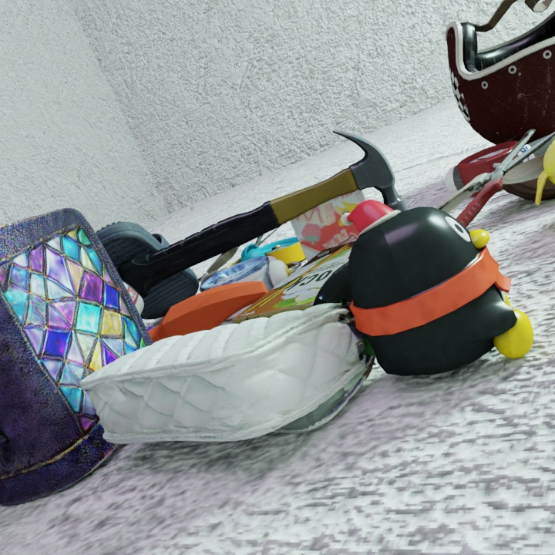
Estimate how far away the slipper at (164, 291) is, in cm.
92.3
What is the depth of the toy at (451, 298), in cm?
45.2
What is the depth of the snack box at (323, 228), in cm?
85.8
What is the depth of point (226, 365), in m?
0.477
